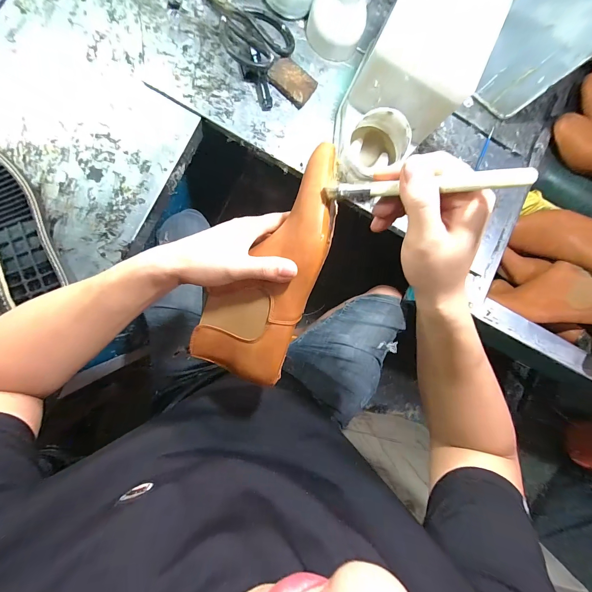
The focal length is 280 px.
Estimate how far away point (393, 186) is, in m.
0.218
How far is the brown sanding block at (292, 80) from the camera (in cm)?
44.3
